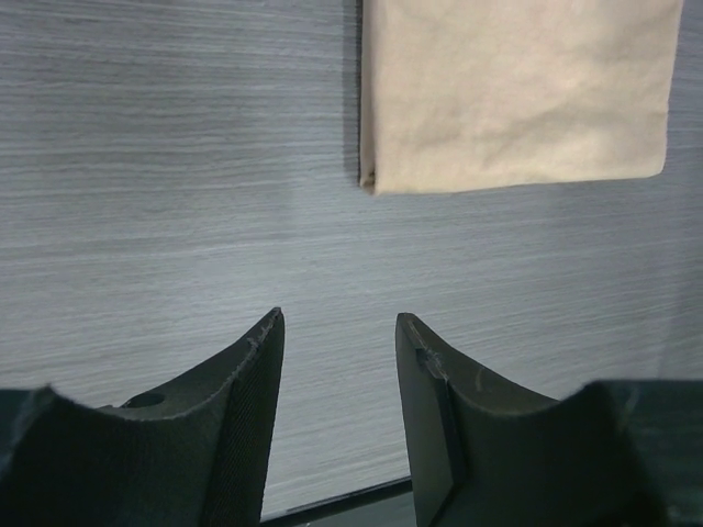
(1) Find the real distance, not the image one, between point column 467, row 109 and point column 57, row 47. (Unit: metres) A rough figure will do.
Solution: I get 0.21 metres.
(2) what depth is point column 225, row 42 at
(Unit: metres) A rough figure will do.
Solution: 0.22 metres from the camera.
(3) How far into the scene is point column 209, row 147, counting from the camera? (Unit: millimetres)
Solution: About 230 millimetres.
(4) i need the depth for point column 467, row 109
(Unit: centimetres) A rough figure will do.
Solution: Looks like 26 centimetres.
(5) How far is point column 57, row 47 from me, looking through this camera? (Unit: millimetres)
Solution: It's about 193 millimetres away.
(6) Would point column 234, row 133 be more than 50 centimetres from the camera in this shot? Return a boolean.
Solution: false
